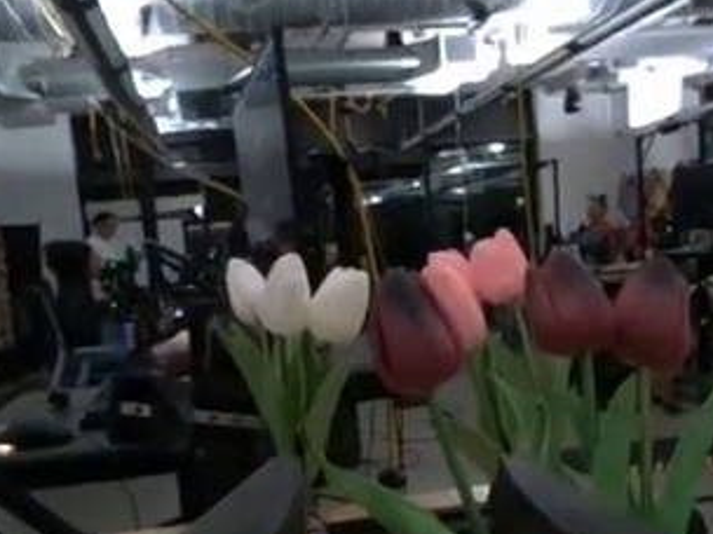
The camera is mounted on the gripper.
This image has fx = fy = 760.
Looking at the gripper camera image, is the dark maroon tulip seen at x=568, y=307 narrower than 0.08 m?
Yes

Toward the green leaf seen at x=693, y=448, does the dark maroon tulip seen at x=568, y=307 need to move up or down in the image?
down

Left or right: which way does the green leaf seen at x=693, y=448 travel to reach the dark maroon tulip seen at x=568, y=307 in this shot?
left

